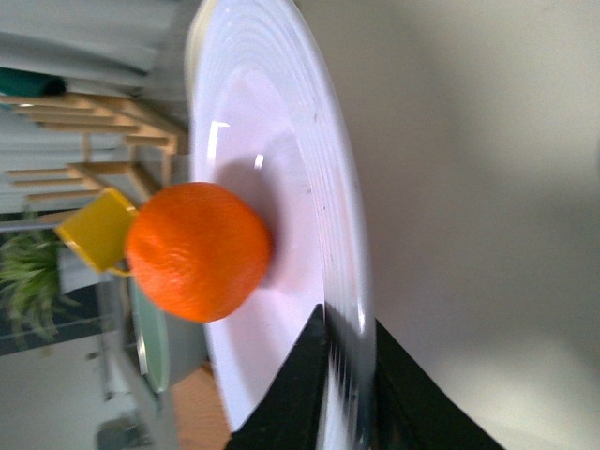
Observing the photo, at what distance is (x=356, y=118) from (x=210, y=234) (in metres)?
0.076

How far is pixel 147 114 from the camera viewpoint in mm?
426

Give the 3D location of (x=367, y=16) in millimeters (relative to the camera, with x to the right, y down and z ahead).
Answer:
(24, -75, 130)

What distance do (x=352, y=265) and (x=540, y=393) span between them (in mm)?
70

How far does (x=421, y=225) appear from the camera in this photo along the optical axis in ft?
0.403

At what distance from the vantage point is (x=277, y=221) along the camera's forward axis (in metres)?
0.185

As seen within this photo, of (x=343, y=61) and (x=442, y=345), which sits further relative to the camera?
(x=343, y=61)

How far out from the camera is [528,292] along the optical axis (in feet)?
0.321

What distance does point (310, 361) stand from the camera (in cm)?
7.6

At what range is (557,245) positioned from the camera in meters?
0.091

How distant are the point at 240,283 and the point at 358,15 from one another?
117mm

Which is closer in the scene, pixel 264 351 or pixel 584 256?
pixel 584 256

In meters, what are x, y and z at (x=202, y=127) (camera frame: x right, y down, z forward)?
(-0.058, -0.061, 0.220)

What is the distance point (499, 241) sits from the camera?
103 mm

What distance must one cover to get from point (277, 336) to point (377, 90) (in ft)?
0.420

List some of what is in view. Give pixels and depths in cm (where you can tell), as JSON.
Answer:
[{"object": "plate", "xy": [319, 187]}, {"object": "orange", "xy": [199, 251], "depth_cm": 15.5}]

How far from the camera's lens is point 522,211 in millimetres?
97

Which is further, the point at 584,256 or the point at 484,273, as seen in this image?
the point at 484,273
